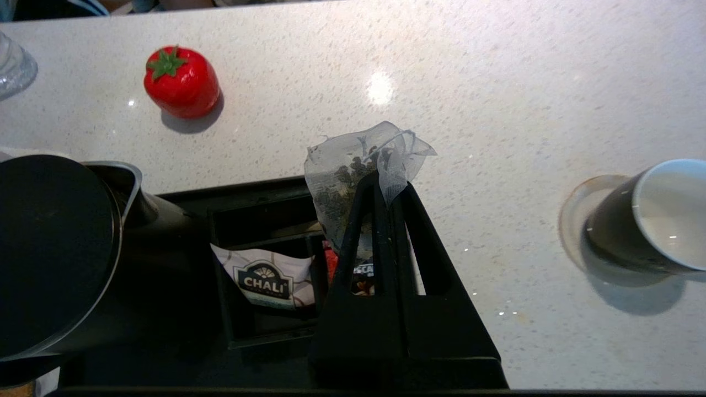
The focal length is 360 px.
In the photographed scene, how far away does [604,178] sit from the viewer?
36.7 centimetres

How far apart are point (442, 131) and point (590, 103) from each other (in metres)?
0.17

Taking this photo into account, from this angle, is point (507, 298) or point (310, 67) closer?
point (507, 298)

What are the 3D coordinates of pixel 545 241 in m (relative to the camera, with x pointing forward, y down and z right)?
(0.353, 0.037, 0.191)

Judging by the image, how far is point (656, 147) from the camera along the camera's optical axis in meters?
0.37

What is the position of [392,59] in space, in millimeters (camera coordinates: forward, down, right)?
(412, -167, 45)

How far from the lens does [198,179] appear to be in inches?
15.90

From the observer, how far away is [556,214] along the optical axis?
359 millimetres

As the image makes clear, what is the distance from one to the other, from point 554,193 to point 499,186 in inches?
2.20

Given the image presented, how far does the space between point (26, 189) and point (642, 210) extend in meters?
0.42

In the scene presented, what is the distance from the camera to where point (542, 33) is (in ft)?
1.33

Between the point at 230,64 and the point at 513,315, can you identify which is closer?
the point at 513,315

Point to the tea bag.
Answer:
(353, 165)

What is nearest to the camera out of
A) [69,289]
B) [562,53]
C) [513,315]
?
[69,289]

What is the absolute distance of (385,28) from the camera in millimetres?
422

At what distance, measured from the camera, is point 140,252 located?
0.22 m

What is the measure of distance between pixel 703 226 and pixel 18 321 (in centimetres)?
44.1

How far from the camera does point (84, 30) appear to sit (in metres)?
0.47
